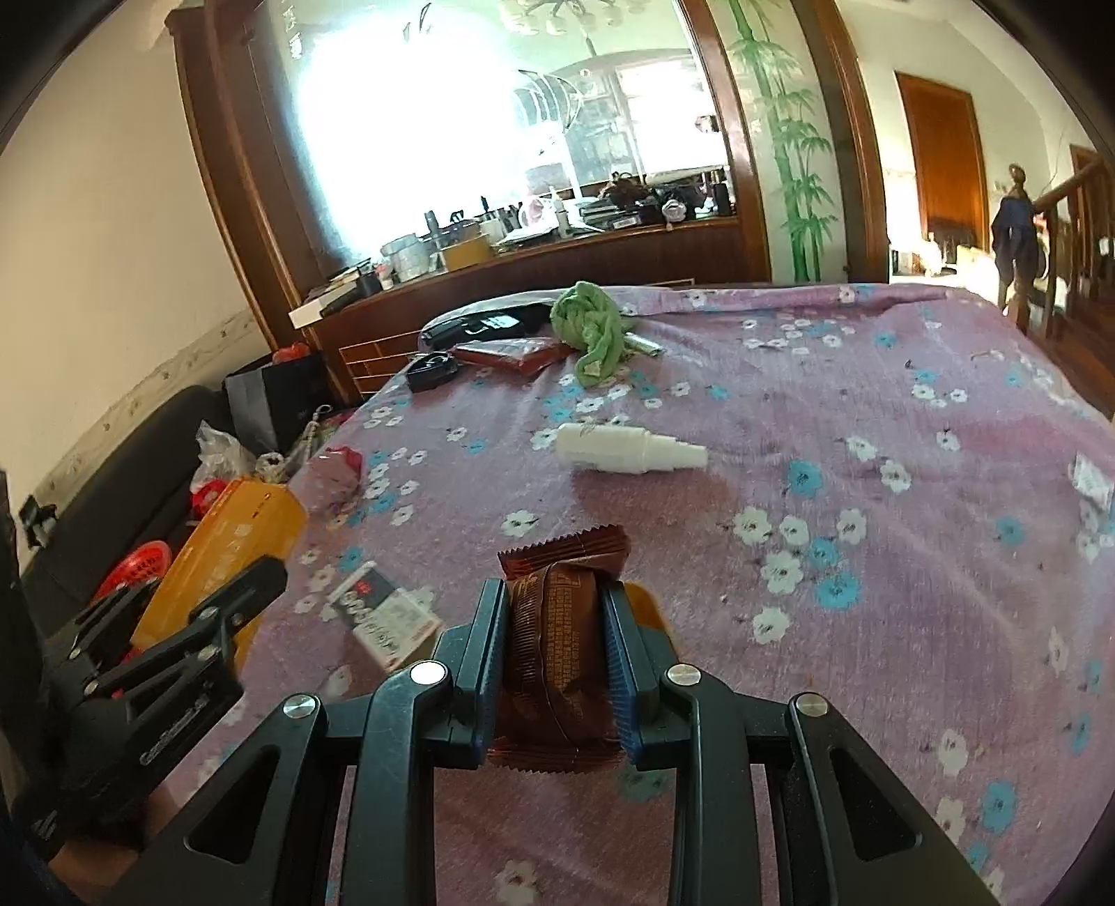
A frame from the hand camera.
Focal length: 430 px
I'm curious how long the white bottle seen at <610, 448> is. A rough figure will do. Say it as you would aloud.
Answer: Ten centimetres
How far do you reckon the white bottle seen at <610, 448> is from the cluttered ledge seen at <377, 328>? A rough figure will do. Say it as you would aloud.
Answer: Ninety-five centimetres
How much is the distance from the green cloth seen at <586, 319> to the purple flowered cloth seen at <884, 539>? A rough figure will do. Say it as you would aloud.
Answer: Thirty-six centimetres
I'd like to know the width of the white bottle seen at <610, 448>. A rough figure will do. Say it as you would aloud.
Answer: Three centimetres
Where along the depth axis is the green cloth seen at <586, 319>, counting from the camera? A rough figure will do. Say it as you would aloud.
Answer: Forty-three centimetres
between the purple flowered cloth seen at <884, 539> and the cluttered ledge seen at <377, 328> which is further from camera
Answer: The cluttered ledge
